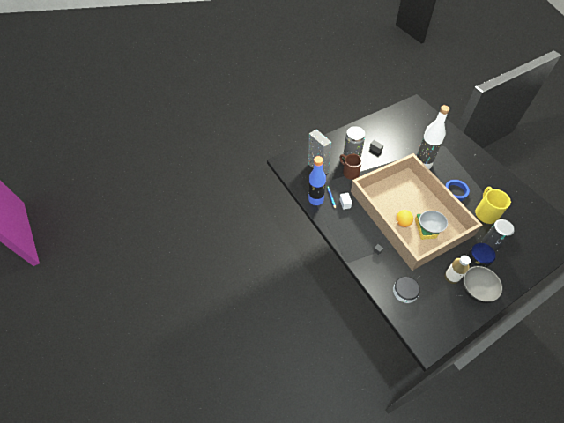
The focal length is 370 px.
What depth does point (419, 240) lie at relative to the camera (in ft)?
4.37

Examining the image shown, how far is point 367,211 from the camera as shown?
1.41 m

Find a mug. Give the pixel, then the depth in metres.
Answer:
(350,170), 1.470 metres

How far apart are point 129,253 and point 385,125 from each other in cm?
157.6

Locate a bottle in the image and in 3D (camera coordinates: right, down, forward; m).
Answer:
[457, 270], at (0.575, 0.192, 1.158)

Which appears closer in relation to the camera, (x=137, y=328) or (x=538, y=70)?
(x=137, y=328)

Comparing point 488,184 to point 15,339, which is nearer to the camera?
point 488,184

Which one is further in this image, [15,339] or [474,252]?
[15,339]

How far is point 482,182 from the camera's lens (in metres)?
1.47

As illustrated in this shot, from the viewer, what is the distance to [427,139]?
1.40m

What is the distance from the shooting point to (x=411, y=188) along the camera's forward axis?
1469 mm

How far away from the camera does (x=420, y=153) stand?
147.4 centimetres

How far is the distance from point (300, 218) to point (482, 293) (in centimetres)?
123.8

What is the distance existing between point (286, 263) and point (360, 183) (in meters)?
0.83

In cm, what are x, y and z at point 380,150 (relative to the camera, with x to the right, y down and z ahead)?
(42.8, -26.7, 157.1)

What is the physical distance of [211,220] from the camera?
2.30m

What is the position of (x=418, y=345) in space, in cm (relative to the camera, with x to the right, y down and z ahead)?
(42.6, 42.1, 112.1)

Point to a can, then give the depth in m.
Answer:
(406,289), 1.192 m

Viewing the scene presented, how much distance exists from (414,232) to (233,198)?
1.32 meters

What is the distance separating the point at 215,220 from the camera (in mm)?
2298
